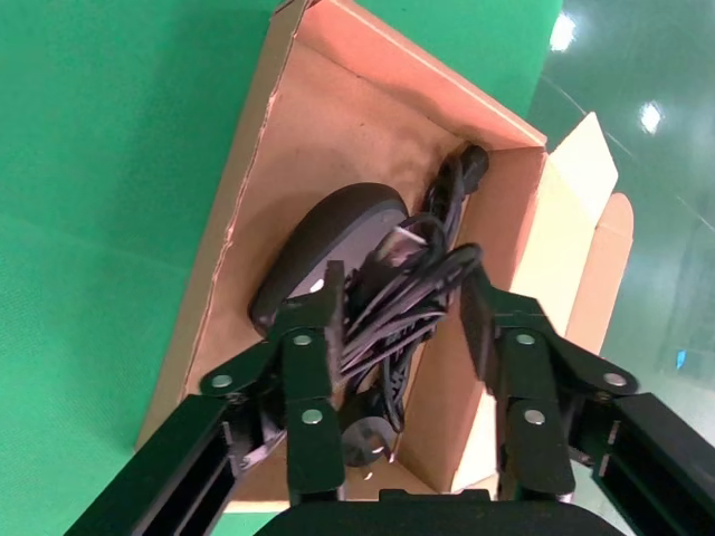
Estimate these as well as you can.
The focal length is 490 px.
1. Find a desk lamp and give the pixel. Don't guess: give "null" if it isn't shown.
null
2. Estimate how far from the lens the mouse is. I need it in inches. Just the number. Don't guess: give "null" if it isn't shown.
9.5
